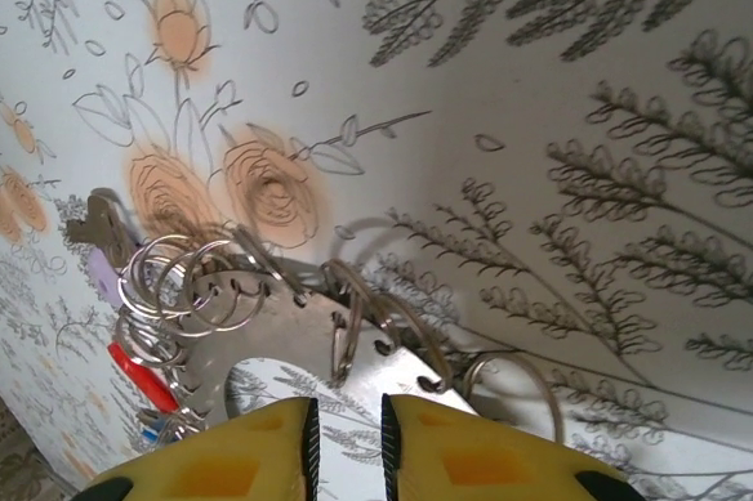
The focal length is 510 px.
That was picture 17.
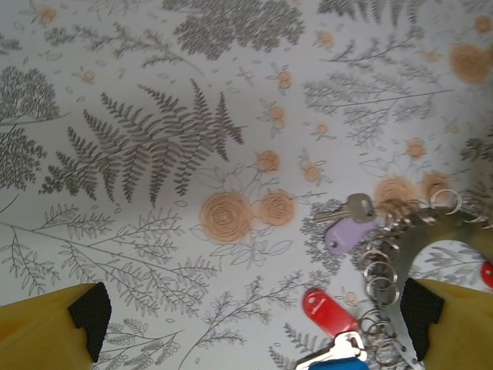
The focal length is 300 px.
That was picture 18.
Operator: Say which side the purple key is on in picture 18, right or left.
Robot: right
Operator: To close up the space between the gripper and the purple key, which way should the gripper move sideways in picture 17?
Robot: left
